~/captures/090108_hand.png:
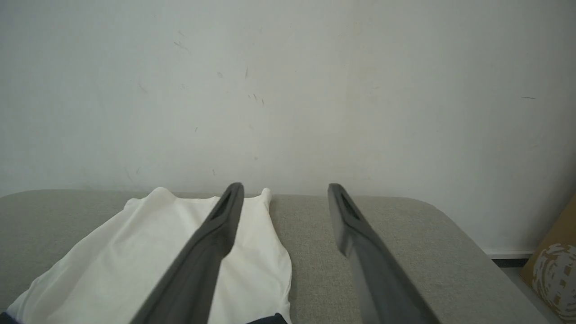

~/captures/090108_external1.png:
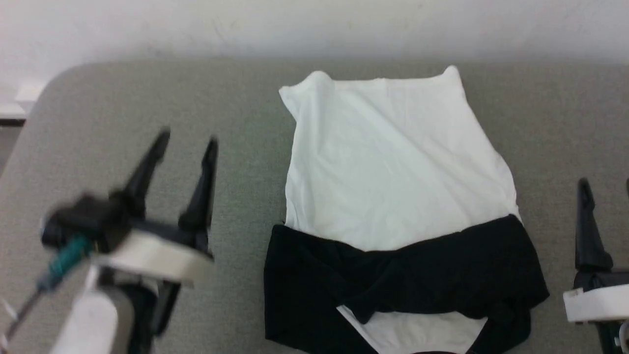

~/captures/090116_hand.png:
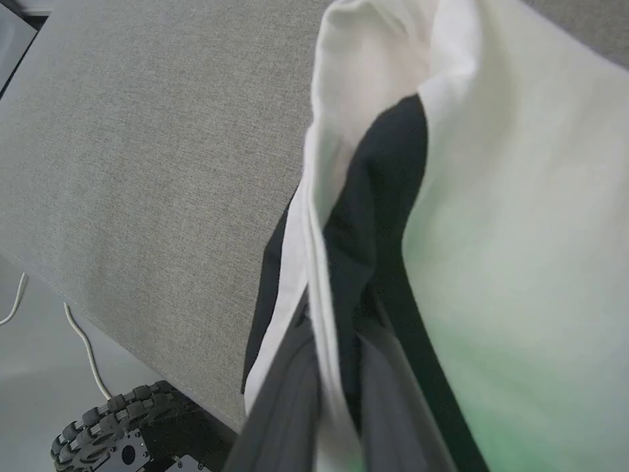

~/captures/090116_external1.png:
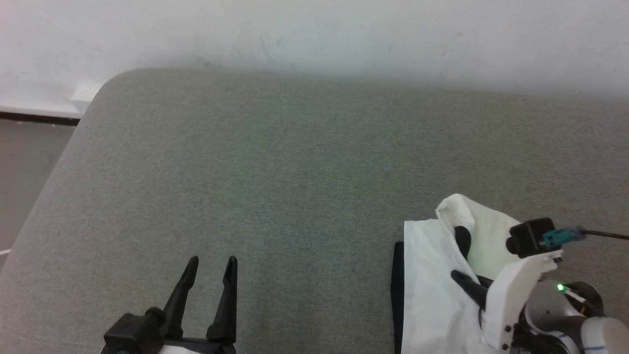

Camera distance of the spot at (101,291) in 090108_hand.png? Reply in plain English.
The spot at (101,291) in 090108_hand.png has a depth from the camera of 26.6 cm.
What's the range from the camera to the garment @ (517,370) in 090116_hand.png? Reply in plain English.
Looking through the camera, the garment @ (517,370) in 090116_hand.png is about 14.3 cm away.
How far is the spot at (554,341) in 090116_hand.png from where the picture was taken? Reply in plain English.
The scene depth at the spot at (554,341) in 090116_hand.png is 13.8 cm.
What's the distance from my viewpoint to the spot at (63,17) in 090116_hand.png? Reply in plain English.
Seen from the camera, the spot at (63,17) in 090116_hand.png lies at a depth of 38.8 cm.
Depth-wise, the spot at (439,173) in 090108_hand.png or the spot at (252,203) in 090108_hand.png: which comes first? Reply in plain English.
Between the spot at (439,173) in 090108_hand.png and the spot at (252,203) in 090108_hand.png, the one that comes first in depth is the spot at (252,203) in 090108_hand.png.
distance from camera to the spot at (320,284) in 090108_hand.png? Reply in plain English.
From the lens, the spot at (320,284) in 090108_hand.png is about 28.8 cm away.
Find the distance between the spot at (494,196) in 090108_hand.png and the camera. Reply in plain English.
The distance from the camera to the spot at (494,196) in 090108_hand.png is 63.2 cm.
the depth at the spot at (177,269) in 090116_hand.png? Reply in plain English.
The distance between the lens and the spot at (177,269) in 090116_hand.png is 23.1 cm.
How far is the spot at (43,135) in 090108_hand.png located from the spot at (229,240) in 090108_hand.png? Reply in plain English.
The spot at (43,135) in 090108_hand.png and the spot at (229,240) in 090108_hand.png are 85.4 cm apart.
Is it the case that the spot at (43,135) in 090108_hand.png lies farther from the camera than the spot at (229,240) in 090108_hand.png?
Yes.
